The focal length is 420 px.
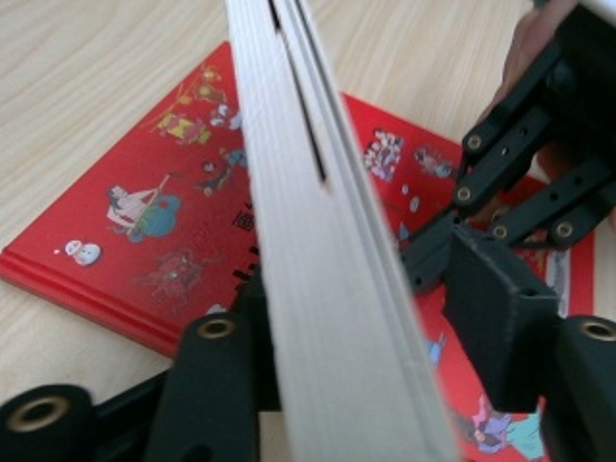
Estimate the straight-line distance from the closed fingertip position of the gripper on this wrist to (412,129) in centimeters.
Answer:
15.1

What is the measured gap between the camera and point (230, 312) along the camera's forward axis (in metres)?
0.080

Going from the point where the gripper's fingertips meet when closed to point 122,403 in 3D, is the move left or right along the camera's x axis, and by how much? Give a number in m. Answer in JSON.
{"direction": "left", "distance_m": 0.049}

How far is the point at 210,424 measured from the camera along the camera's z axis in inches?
2.15

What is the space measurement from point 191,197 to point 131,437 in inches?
5.38

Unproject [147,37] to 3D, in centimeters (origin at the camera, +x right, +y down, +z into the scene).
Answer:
(-10.1, -12.2, 27.1)

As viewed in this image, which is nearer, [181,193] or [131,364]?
[131,364]

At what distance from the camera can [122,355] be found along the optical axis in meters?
0.164

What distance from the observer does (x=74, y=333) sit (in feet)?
0.543

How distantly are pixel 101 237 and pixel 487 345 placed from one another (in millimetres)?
155

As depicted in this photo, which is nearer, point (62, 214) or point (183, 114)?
point (62, 214)

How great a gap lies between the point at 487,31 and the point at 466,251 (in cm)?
32.9

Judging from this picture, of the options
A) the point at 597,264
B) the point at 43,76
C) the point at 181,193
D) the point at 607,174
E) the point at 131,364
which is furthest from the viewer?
the point at 43,76

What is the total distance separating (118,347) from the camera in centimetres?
16.5

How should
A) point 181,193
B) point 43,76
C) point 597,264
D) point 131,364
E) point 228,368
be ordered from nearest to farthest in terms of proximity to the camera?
point 228,368 < point 131,364 < point 181,193 < point 597,264 < point 43,76

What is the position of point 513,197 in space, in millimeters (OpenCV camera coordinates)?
(114, -19, 222)

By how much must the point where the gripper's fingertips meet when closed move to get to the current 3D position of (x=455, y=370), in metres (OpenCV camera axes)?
(0.041, 0.051, 0.056)

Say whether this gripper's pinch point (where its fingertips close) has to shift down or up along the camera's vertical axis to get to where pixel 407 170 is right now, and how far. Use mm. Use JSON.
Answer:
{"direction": "up", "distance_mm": 39}

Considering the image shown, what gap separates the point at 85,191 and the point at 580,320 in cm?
18.8

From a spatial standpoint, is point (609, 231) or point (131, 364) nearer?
point (131, 364)

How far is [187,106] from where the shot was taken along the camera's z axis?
0.735 feet

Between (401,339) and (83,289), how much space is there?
0.460 feet

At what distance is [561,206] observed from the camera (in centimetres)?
14.6

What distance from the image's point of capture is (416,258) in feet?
0.536

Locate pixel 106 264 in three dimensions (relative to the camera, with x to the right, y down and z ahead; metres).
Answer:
(-0.079, 0.013, 0.171)

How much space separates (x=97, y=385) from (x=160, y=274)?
0.045 meters

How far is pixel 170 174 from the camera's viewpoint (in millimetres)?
199
